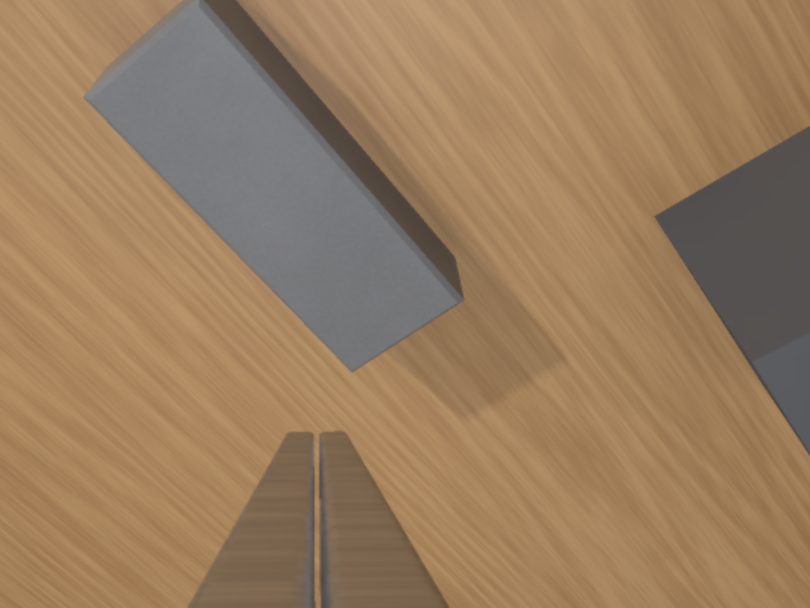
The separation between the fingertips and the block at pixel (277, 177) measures 2.8 in.
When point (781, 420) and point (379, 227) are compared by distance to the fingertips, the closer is point (379, 227).
